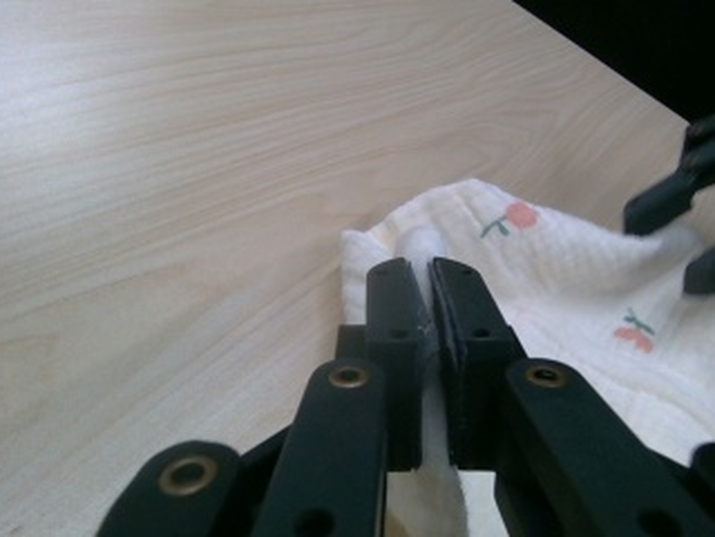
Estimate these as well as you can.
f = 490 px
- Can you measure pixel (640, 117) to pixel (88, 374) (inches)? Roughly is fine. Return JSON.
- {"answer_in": 19}
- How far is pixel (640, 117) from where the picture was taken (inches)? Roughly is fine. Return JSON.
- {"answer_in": 17}
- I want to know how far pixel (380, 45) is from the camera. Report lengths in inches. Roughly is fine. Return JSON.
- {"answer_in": 14}
